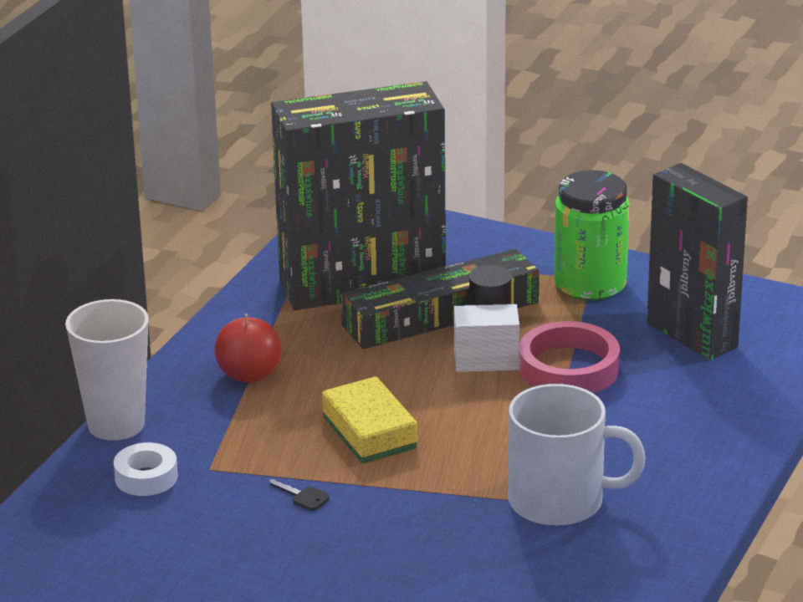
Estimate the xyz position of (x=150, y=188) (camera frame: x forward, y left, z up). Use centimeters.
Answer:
(449.2, 44.6, 20.0)

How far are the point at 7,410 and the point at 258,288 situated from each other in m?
0.351

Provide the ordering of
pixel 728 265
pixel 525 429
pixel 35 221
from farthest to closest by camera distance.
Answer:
pixel 35 221 → pixel 728 265 → pixel 525 429

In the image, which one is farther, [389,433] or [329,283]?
[329,283]

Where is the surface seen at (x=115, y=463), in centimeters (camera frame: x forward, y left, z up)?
(227.7, 25.9, -14.7)

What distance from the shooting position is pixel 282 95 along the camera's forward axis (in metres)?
4.859

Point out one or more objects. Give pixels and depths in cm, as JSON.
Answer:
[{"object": "cup", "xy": [110, 365], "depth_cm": 229.0}, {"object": "sponge", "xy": [370, 420], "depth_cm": 231.0}]

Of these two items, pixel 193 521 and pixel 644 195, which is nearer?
pixel 193 521

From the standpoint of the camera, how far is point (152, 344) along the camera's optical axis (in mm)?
4098

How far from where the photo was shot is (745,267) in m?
4.276

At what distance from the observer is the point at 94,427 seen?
2342 millimetres

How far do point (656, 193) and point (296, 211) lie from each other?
1.156ft

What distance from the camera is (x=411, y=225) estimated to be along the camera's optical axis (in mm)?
2519

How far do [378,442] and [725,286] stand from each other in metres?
0.378

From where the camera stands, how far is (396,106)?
2.467m

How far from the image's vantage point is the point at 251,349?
238.6 cm

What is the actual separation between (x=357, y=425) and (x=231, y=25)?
115.28 inches

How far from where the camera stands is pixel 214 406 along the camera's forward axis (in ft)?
7.836
